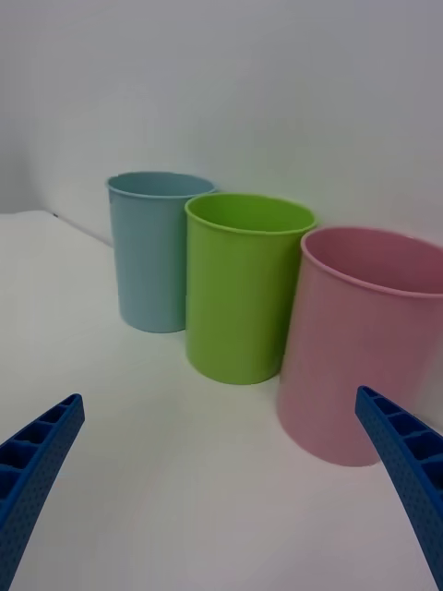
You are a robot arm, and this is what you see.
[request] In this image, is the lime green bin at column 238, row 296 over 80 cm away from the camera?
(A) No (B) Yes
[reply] A
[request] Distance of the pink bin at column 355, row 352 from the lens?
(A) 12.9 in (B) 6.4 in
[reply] A
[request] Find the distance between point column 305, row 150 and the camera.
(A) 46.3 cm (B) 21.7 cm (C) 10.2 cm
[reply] A
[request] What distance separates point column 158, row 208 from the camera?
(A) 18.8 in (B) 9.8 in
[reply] A
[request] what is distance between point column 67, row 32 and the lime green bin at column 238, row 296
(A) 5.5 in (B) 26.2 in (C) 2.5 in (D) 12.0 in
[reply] B
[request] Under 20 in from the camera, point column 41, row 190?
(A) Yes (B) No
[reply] B
